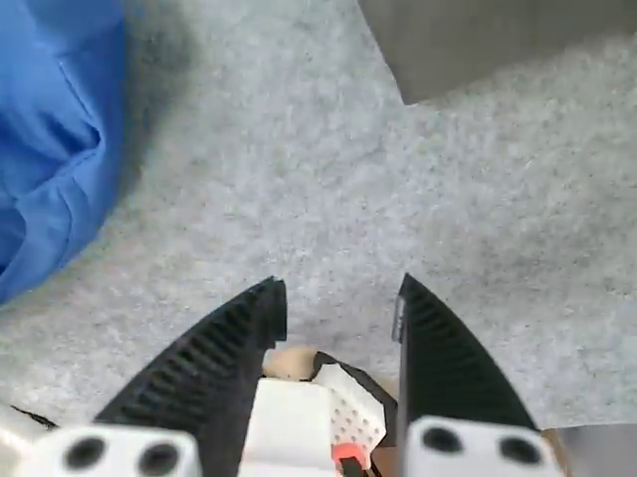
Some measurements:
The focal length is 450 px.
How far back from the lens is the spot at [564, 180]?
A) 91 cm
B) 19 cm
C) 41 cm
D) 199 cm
B

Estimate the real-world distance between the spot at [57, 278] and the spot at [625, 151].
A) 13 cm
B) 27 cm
B

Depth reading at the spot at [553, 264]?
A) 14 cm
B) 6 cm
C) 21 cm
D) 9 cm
C

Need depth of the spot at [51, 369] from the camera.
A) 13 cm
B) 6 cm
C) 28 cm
C

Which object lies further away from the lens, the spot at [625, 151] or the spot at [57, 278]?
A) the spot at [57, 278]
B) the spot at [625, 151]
A

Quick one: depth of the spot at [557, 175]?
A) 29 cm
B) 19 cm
B

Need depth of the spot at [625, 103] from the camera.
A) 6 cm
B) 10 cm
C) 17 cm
C

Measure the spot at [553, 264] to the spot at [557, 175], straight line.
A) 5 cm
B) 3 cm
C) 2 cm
A

